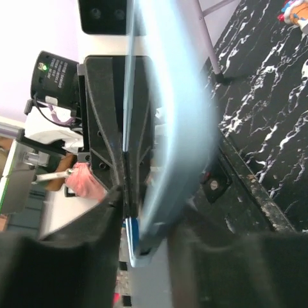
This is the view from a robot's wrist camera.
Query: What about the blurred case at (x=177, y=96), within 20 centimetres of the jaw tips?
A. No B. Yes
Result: B.
